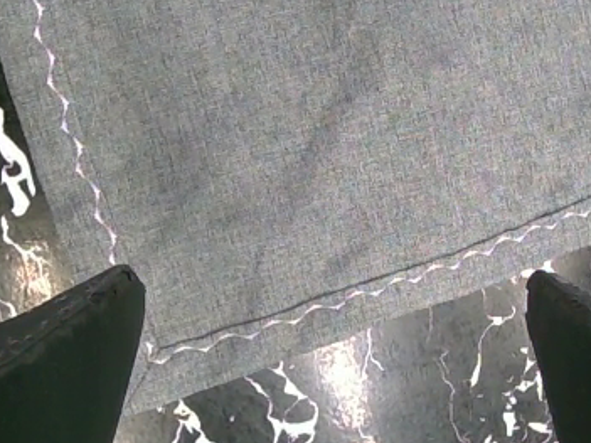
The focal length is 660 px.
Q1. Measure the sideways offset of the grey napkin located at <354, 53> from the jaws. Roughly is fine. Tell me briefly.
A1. 4 mm to the right.

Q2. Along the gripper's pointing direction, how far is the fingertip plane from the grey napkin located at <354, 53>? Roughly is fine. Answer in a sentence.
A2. I'd say 196 mm.

